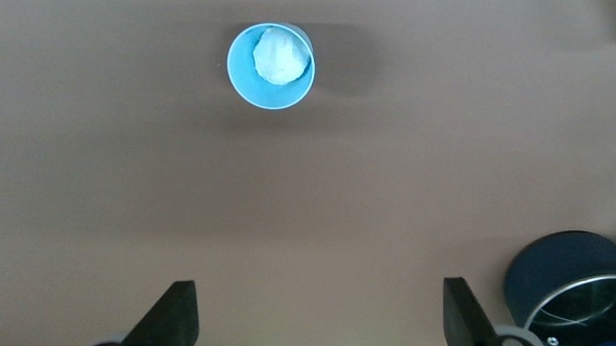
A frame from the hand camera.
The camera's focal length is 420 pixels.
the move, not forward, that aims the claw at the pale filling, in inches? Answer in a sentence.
The end effector points straight at the pale filling after shifting 2.6 inches to the left and 3.7 inches up.
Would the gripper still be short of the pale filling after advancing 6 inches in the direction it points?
yes
